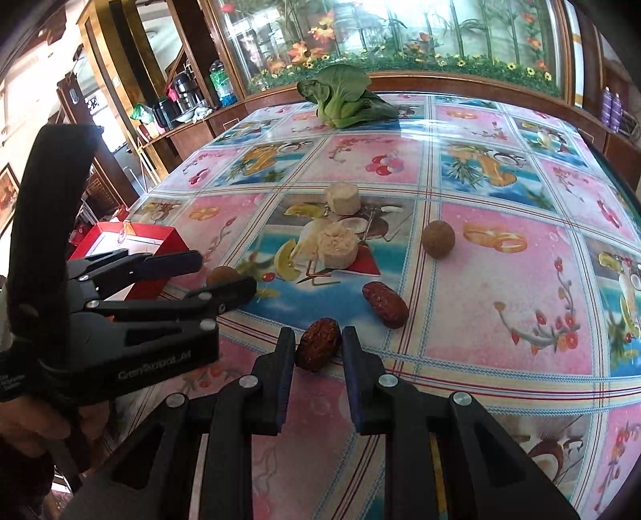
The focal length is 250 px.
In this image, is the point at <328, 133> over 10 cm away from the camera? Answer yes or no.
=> yes
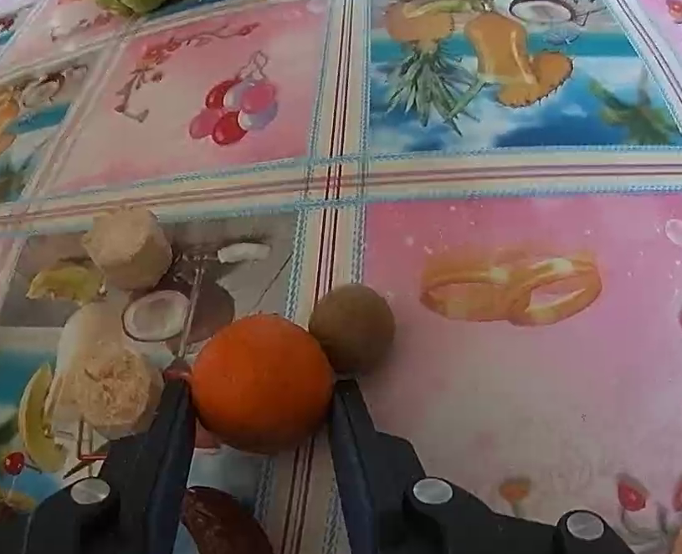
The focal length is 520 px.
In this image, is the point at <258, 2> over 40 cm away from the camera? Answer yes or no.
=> no
